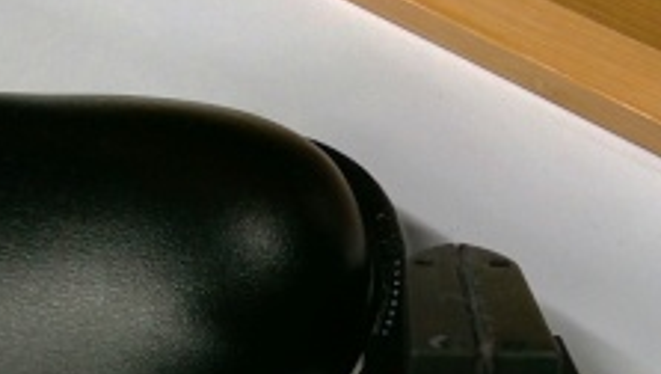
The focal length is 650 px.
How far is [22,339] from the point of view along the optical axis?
0.082 meters

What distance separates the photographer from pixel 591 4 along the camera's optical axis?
6.54 inches

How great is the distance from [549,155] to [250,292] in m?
0.091

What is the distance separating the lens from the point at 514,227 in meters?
0.141

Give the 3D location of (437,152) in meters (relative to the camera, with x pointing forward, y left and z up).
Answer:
(0.153, -0.026, 0.008)

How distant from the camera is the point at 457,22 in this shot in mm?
162

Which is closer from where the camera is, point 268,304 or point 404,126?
point 268,304

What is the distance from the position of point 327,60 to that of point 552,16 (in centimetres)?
5.7

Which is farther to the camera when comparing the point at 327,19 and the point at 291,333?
the point at 327,19

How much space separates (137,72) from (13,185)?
3.71 inches

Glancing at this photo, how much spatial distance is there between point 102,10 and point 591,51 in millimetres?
131

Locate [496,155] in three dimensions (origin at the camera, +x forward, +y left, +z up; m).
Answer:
(0.151, -0.039, 0.007)

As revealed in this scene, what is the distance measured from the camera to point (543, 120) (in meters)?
0.154

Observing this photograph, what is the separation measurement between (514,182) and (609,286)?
0.032m

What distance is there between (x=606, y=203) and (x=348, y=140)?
6.2 centimetres

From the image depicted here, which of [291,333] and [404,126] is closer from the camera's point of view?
[291,333]

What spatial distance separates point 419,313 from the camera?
0.280ft

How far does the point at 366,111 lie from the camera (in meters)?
0.161

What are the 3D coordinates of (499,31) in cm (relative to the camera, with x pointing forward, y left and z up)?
(15.8, -4.2, 3.8)

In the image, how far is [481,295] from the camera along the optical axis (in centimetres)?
8.9

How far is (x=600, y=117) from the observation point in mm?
148
